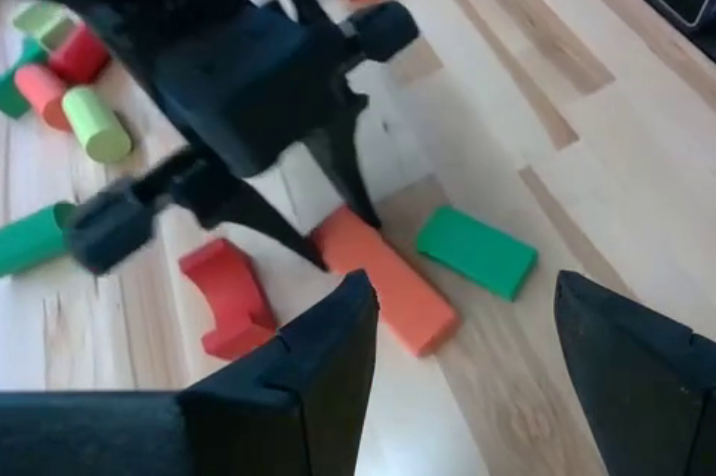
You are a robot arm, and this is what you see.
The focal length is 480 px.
the yellow-green cylinder at (102, 136) length (cm)	6.5
the yellow-green cylinder at (102, 136) width (cm)	2.9
Euclidean the orange cylinder at (40, 86)–the yellow-green cylinder at (102, 136) (cm)	8.8
